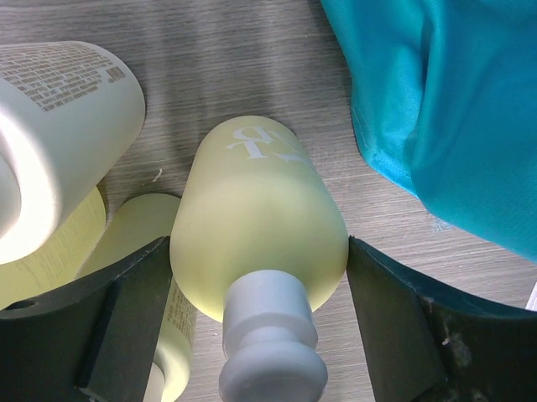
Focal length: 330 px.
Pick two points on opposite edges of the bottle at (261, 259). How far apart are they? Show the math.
Physical size ≈ 7.1 cm
Endpoints: (170, 259), (346, 259)
Size in the image = 346 - 170 = 176 px
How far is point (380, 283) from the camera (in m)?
0.105
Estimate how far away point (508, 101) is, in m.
0.150
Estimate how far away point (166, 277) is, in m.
0.138
